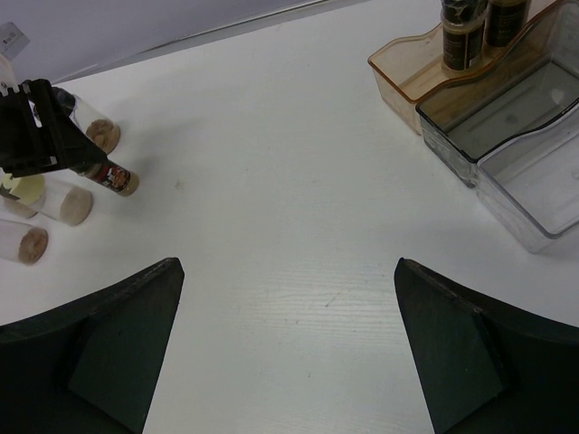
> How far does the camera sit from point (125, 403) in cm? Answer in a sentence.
The distance from the camera to point (125, 403) comes out to 10.0 centimeters.
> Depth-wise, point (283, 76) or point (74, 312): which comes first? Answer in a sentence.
For point (283, 76) versus point (74, 312), closer to the camera is point (74, 312).
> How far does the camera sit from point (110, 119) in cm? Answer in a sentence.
From the viewpoint of this photo, point (110, 119) is 61.5 centimeters away.
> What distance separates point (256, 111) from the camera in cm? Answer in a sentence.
From the lens, point (256, 111) is about 48.7 centimeters away.
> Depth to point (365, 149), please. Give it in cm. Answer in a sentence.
Point (365, 149) has a depth from the camera of 40.2 centimeters.
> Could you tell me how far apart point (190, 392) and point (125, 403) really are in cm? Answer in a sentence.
Measured point to point, point (190, 392) and point (125, 403) are 32.3 centimeters apart.
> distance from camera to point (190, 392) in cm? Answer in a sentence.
From the lens, point (190, 392) is about 38.5 centimeters away.
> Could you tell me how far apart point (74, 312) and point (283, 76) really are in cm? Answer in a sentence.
The Euclidean distance from point (74, 312) to point (283, 76) measures 45.9 centimeters.
